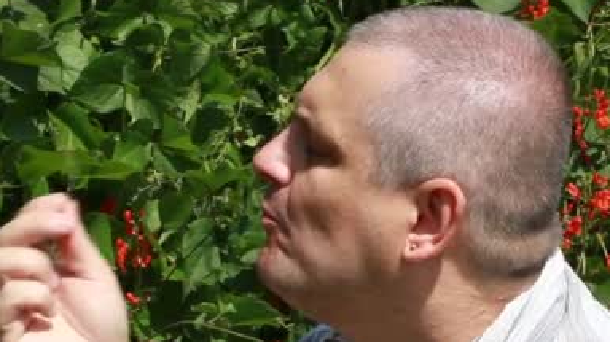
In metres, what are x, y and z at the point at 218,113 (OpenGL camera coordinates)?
(-0.15, 0.10, -3.29)

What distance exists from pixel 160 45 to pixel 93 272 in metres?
1.01

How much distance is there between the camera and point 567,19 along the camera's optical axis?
3667 millimetres

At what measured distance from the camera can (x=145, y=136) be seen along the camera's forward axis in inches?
125

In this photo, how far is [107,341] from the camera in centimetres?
227

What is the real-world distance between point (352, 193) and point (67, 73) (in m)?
0.99

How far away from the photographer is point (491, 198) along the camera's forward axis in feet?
7.26

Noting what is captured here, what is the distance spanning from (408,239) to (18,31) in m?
1.00

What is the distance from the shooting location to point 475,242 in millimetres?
2243

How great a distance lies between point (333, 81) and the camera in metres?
2.28

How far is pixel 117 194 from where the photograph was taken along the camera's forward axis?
10.4 ft

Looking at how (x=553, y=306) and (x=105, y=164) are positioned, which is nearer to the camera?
(x=553, y=306)

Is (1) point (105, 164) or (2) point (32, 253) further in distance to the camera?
(1) point (105, 164)

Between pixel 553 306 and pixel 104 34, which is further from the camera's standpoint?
pixel 104 34

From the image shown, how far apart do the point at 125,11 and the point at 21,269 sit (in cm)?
117

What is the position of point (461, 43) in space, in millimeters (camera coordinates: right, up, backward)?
(185, 151, -2225)

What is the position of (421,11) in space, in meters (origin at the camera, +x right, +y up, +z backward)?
(0.14, 0.20, -2.31)

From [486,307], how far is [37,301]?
1.80 ft

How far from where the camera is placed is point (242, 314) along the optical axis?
10.8ft

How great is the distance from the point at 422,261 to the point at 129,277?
1092 millimetres

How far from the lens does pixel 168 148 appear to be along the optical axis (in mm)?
3198
